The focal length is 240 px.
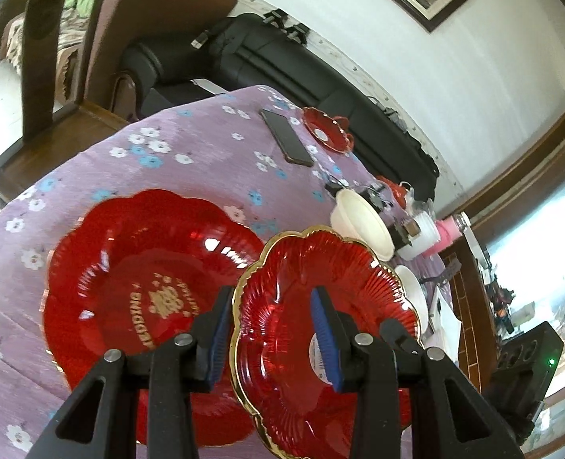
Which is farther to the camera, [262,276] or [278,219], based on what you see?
[278,219]

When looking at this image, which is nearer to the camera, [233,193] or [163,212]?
[163,212]

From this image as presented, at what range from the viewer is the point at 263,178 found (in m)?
0.364

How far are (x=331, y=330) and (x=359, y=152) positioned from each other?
1509 mm

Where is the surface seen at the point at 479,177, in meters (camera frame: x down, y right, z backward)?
(-0.428, 1.651, -1.518)

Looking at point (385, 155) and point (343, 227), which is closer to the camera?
point (343, 227)

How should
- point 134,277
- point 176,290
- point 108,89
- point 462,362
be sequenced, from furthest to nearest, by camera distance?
1. point 108,89
2. point 462,362
3. point 176,290
4. point 134,277

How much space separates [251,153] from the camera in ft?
1.231

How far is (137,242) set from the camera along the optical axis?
6.88 inches

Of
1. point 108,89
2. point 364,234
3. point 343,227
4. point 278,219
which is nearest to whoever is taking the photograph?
point 278,219

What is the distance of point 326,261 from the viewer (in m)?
0.169

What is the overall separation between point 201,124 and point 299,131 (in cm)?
27.9

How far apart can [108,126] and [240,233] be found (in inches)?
25.11

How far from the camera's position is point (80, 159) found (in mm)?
184

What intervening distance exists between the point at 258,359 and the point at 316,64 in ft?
5.170

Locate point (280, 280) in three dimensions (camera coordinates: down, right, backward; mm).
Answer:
(30, -1, -139)

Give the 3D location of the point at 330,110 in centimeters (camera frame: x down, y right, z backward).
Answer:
(-70.3, 28.8, -131.4)

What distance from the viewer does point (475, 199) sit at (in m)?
1.375

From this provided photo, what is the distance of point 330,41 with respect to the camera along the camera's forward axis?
124.1 centimetres

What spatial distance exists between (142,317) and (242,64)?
1.484 metres

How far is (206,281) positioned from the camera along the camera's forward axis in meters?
0.218

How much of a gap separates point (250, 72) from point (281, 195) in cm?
124.0

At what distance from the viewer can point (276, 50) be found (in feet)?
3.847
